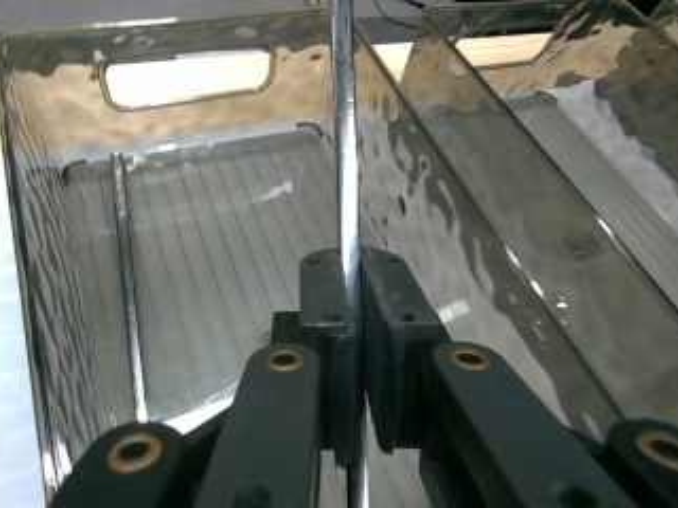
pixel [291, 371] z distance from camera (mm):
68
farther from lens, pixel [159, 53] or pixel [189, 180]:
pixel [189, 180]
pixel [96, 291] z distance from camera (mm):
201
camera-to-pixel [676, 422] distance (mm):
176
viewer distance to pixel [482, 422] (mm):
58
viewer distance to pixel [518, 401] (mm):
62
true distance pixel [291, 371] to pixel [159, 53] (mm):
192
